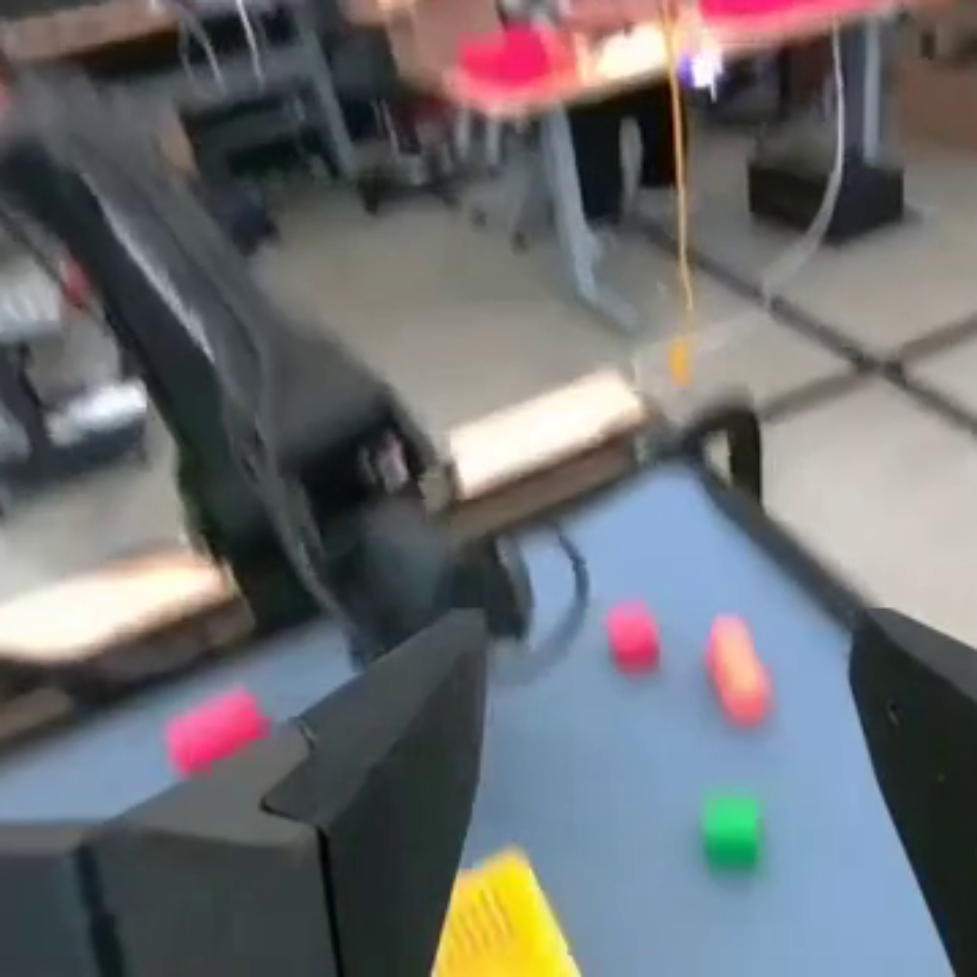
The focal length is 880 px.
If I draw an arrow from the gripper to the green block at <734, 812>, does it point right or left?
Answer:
right
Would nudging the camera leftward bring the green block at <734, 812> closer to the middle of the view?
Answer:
no
